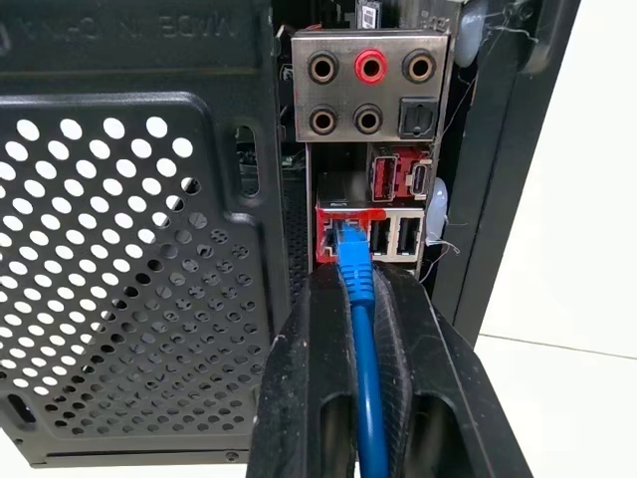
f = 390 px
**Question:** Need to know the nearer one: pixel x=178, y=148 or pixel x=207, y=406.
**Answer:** pixel x=178, y=148

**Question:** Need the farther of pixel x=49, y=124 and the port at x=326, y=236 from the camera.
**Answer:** port at x=326, y=236

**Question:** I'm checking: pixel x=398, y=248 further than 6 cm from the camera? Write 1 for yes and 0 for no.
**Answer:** 1

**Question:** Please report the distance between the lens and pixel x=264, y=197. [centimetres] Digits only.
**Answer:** 10.8

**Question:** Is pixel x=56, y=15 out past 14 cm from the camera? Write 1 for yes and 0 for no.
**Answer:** 0

